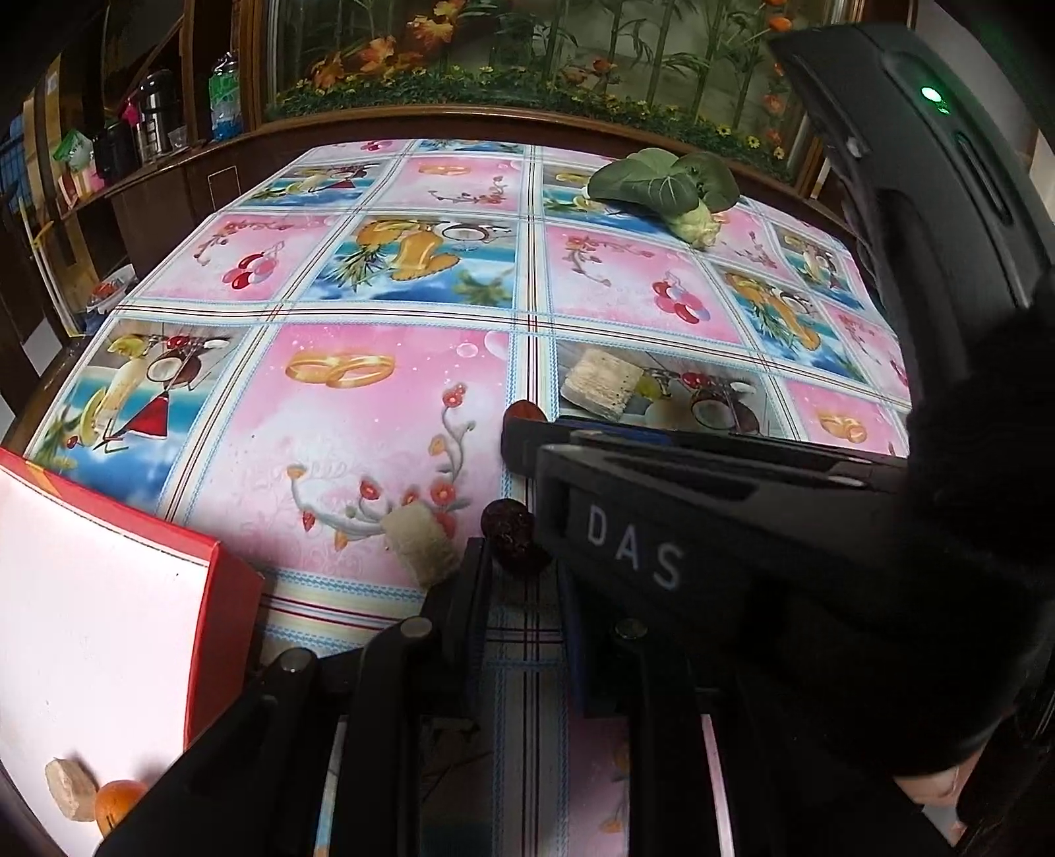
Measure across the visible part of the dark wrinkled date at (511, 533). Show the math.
Real span ≈ 2.8 cm
Edges: (496, 500), (533, 578)
Span in the image = √((533 − 496)² + (578 − 500)²) = 86 px
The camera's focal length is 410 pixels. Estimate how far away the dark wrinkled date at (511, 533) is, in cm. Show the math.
Depth = focal length × real span / span in the image = 410 × 2.8 / 86 = 13.3 cm
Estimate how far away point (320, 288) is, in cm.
20.7
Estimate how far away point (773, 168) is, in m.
0.92
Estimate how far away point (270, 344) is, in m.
0.18
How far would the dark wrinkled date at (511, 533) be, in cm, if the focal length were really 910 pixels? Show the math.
Depth = focal length × real span / span in the image = 910 × 2.8 / 86 = 29.6 cm
